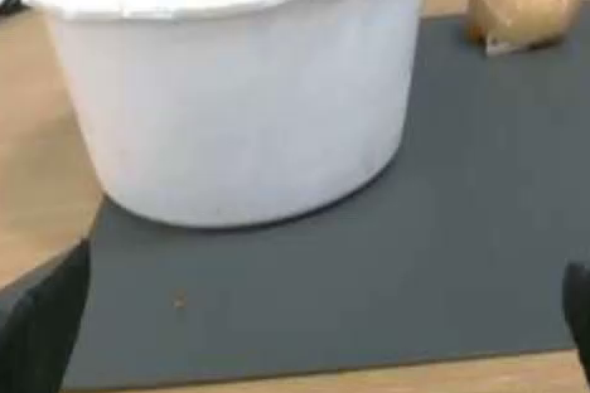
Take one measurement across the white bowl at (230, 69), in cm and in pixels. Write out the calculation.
Physical span: about 17.0 cm
Edges: (72, 98), (414, 36)
Span in pixels = sqrt((414 - 72)^2 + (98 - 36)^2) = 348 px
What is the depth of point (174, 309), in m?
0.263
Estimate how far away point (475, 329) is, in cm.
23.5
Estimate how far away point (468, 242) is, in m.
0.278
